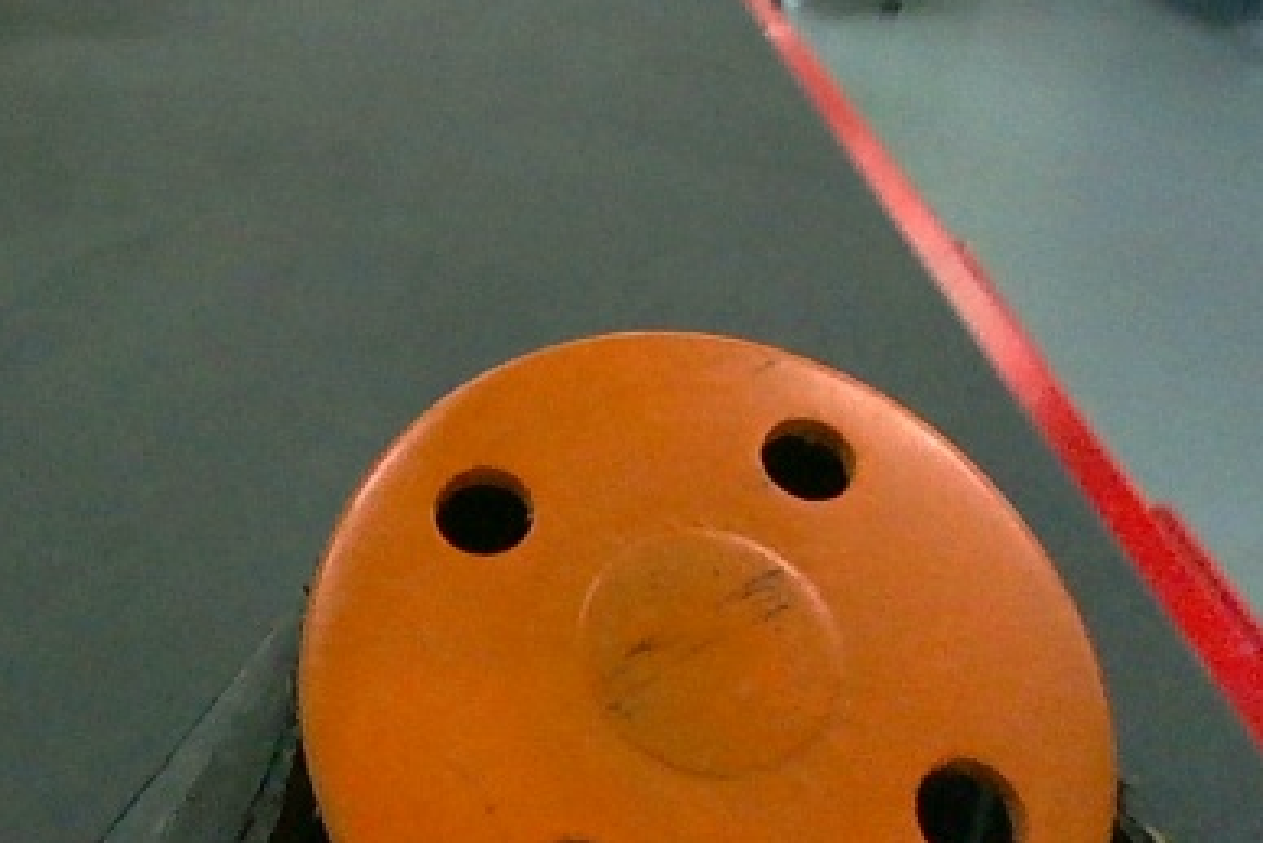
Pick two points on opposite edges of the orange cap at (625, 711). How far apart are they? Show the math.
True size ≈ 4.4 cm
Opposite edges: (304, 711), (1108, 711)
Apparent size = 1108 - 304 = 804 px
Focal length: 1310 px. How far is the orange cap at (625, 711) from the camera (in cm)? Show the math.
Depth = focal length · true size / apparent size = 1310 · 4.4 / 804 = 7.2 cm
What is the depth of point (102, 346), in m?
0.700
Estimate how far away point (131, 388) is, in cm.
66.5
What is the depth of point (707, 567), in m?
0.072
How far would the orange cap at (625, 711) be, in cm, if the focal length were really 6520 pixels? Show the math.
Depth = focal length · true size / apparent size = 6520 · 4.4 / 804 = 35.7 cm
